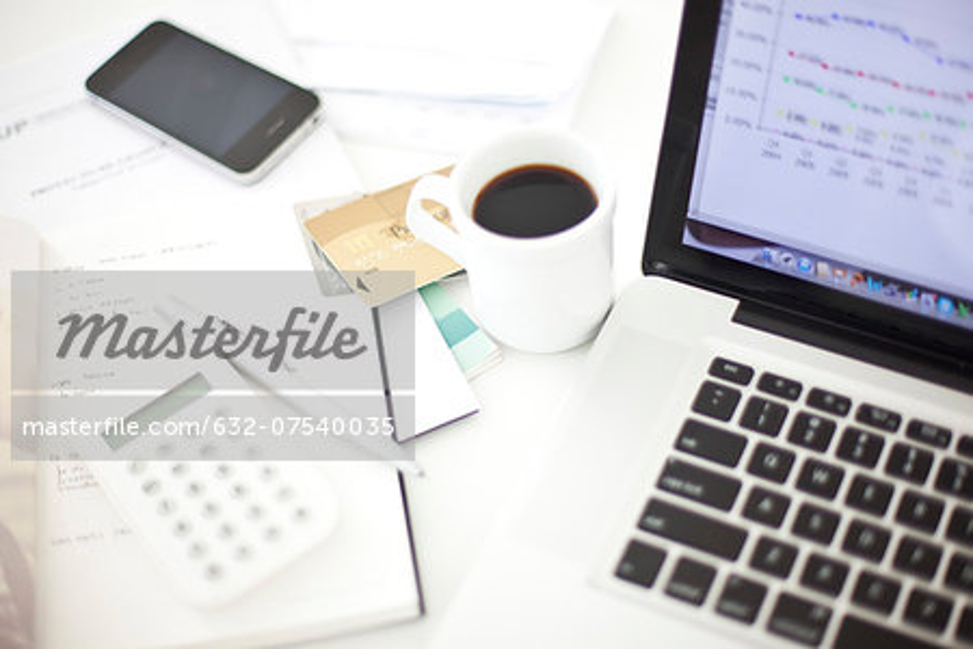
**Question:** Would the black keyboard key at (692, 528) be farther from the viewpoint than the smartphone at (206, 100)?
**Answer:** no

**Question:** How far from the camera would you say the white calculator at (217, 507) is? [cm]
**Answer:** Approximately 61.7 cm.

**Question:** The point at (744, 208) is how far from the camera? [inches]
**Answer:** Roughly 23.8 in from the viewpoint.

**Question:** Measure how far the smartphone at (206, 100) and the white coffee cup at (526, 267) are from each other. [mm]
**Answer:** I'd say 233 mm.

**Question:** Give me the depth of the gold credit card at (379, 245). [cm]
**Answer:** It's roughly 69.1 cm from the lens.

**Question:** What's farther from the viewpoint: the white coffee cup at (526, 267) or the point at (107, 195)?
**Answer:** I'd go with the point at (107, 195).

